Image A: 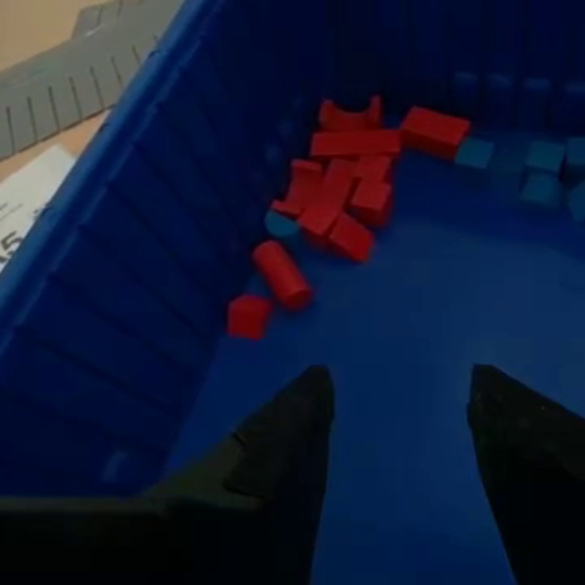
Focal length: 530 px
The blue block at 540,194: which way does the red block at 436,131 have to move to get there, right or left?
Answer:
right
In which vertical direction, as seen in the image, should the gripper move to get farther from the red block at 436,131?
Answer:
down
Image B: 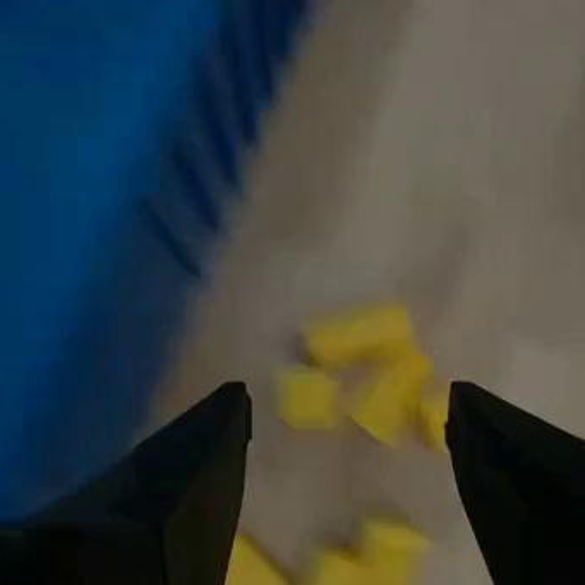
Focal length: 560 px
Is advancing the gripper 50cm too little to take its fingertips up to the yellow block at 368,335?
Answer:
no
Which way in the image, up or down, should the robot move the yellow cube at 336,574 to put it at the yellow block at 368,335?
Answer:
up
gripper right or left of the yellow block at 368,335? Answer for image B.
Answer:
left
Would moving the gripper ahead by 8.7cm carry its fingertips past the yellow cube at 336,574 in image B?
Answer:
no
